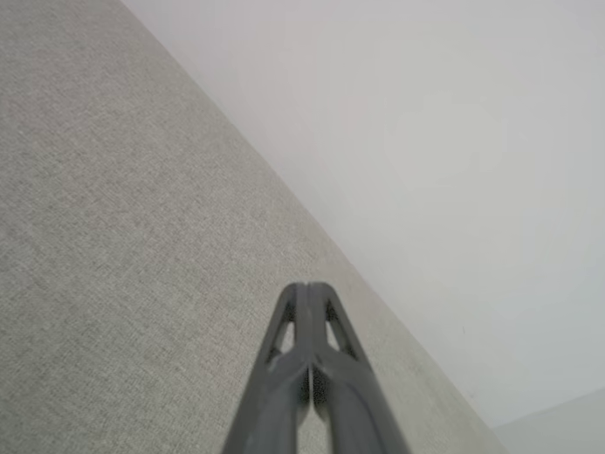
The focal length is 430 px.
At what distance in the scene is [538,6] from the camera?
1.606 feet

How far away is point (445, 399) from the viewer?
1.531ft

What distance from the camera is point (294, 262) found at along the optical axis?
361 mm

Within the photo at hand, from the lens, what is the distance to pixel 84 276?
0.659 feet

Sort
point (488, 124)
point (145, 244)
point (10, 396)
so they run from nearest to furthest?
point (10, 396) < point (145, 244) < point (488, 124)

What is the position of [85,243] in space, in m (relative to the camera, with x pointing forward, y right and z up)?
(0.211, -0.106, -0.008)

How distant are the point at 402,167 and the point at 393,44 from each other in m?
0.165

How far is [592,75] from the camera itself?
1.681 ft

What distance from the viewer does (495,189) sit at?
609mm

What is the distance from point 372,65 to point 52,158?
0.432m

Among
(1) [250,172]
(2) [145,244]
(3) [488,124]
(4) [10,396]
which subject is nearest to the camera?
(4) [10,396]

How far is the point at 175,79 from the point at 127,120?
0.122m

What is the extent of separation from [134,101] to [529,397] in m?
0.843

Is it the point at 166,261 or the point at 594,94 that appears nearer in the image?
the point at 166,261

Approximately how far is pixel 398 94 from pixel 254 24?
8.12 inches

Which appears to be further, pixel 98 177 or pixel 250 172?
pixel 250 172

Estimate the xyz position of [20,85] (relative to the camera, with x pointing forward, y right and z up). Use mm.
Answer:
(238, -157, 79)

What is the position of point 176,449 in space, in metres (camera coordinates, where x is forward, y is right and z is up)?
(0.193, -0.057, -0.100)

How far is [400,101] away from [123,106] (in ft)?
1.246

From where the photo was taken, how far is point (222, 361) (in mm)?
237

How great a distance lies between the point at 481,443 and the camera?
495mm

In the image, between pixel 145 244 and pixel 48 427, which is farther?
pixel 145 244

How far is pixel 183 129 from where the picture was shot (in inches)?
13.59
